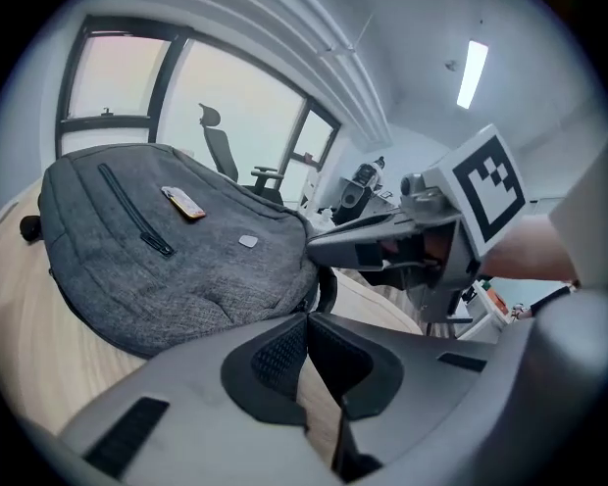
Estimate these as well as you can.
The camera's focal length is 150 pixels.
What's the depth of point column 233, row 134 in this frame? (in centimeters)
Around 128.0 centimeters.

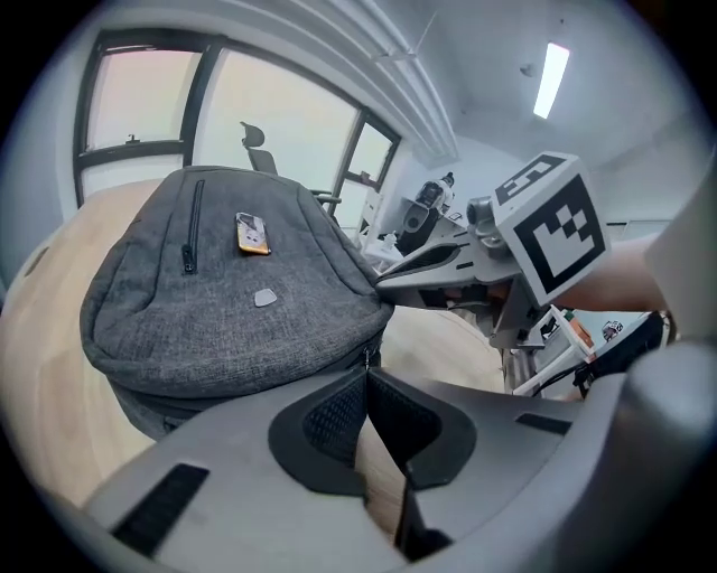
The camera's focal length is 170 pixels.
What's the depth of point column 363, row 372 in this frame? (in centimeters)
Around 9.7 centimeters.

